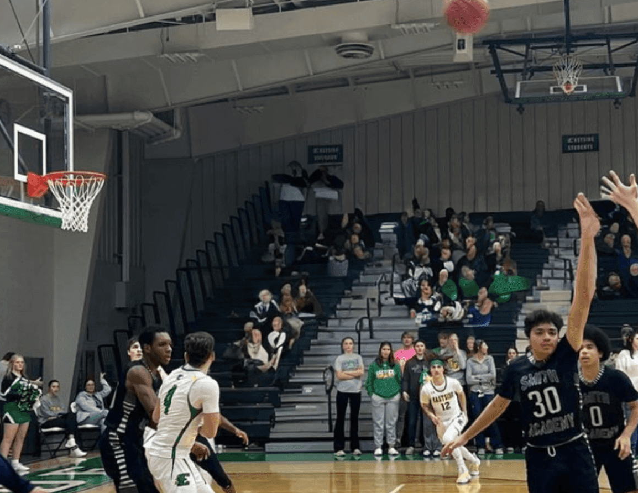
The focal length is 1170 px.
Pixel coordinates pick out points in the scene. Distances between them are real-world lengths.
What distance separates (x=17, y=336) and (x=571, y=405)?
1690 cm

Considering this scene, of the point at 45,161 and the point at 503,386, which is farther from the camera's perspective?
the point at 45,161

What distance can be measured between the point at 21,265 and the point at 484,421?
16.4 meters

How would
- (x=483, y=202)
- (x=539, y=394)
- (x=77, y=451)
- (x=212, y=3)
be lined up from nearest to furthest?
(x=539, y=394), (x=212, y=3), (x=77, y=451), (x=483, y=202)

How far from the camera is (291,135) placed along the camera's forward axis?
27626 millimetres

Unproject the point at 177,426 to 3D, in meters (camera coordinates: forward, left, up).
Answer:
(7.35, 0.88, -1.12)

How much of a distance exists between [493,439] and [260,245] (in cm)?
1257

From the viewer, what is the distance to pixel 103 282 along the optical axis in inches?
998

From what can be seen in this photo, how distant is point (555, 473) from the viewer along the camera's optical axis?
619cm

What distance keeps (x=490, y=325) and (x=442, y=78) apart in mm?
6748

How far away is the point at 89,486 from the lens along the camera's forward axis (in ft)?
48.3

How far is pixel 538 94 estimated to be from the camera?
17962 mm

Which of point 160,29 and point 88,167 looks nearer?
point 160,29

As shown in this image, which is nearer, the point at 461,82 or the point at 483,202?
the point at 461,82

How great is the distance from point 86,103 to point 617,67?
33.0 feet

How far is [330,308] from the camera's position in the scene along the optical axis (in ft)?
80.4

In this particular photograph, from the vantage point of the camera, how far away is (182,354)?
23590 millimetres

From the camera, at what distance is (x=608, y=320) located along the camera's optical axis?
68.4 ft

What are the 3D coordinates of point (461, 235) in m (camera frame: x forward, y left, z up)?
(24.88, -3.03, 0.24)

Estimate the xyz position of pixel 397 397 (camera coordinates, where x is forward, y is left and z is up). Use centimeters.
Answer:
(1802, -121, -232)

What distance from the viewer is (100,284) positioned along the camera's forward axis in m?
25.2

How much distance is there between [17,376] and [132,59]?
5.75 meters

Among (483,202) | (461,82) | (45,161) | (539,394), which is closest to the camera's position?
(539,394)
